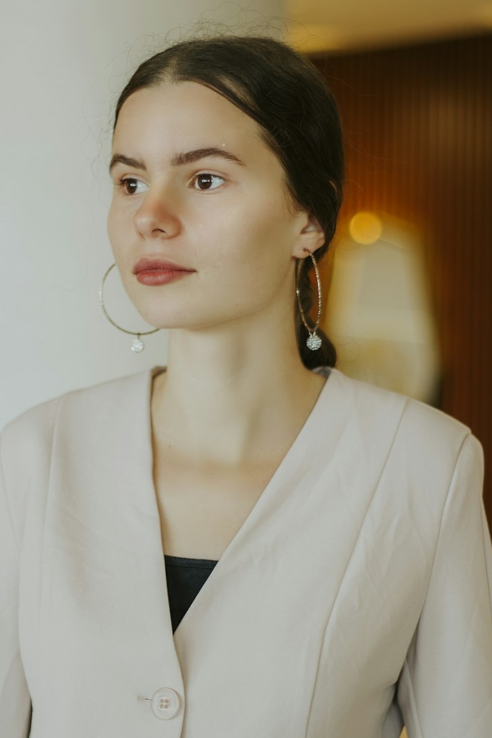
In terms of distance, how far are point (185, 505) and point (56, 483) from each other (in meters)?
0.19

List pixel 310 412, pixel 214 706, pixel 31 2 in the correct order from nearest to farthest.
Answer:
1. pixel 214 706
2. pixel 310 412
3. pixel 31 2

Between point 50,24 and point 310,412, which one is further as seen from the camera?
point 50,24

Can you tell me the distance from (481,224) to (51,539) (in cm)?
502

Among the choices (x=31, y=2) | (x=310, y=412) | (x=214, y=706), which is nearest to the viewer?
(x=214, y=706)

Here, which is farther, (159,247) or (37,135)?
(37,135)

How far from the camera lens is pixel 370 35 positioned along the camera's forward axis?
603 centimetres

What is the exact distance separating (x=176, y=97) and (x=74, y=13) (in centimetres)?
56

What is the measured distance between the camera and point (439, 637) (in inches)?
54.4

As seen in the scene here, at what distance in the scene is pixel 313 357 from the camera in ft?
5.45

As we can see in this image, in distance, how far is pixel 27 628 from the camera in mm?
1381

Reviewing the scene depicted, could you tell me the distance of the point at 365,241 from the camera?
244 inches

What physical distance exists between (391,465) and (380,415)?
9 cm

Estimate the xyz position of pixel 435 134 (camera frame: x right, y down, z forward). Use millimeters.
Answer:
(1130, -1397, 6116)

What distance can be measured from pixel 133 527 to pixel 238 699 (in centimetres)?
28

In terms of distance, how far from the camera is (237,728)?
126 cm

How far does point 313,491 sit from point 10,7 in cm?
104

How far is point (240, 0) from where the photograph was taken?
2015 millimetres

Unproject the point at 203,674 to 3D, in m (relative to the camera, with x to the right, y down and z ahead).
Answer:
(-0.06, 0.39, 1.29)

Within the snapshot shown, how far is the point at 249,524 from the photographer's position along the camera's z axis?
1361 mm

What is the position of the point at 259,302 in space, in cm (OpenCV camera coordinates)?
(2, -9, 141)

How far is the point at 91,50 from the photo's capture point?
6.07ft
